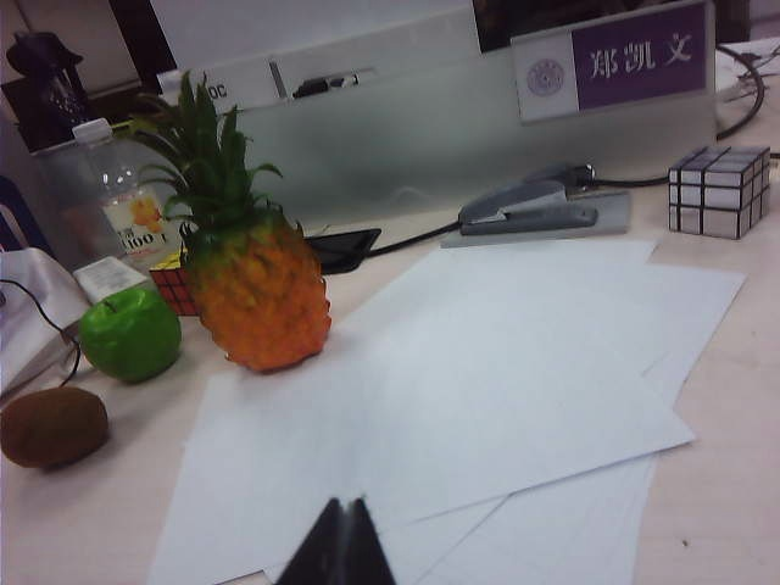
Input: What's the along-axis gap between the gripper tips and the orange pineapple at x=251, y=274?
Output: 28.2 centimeters.
Input: What's the remaining forward stroke to the glossy green apple at x=132, y=330?
Output: 30.8 centimeters.
Input: Say how far the tool tip is from the brown kiwi at x=54, y=424.
Output: 37.5 centimeters.
Input: Is the orange pineapple at x=251, y=274 right of the gripper or left of it?
Output: Left.
Input: lateral delta fingertips to the glossy green apple at x=132, y=330
Output: 21.7 centimeters left.
